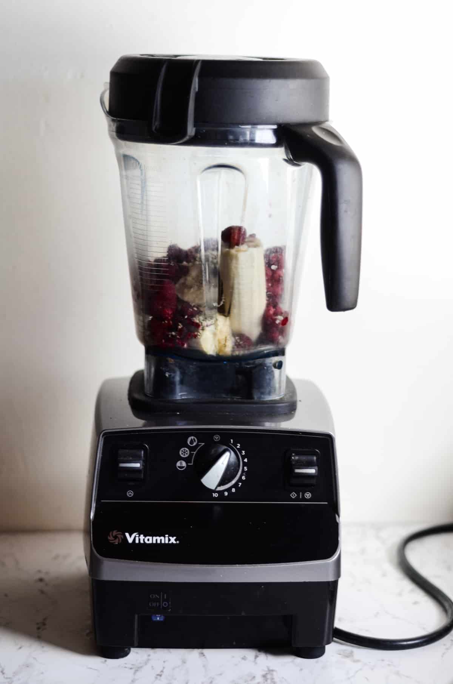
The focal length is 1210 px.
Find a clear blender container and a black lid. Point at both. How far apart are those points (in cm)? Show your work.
Clear blender container: at (219, 219), depth ≈ 94.6 cm
Black lid: at (213, 94), depth ≈ 86.1 cm
Gap across the image ≈ 8.1 cm
Depth gap = 94.6 - 86.1 = 8.5 cm
Distance = √(gap across the image² + depth gap²) = √(8.1² + 8.5²) = 11.7 cm
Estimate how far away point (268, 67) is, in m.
0.864
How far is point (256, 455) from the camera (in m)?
0.922
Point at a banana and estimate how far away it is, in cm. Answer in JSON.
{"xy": [244, 287], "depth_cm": 92.5}
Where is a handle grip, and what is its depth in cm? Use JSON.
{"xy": [333, 207], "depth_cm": 84.9}
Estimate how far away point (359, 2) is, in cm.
107.5
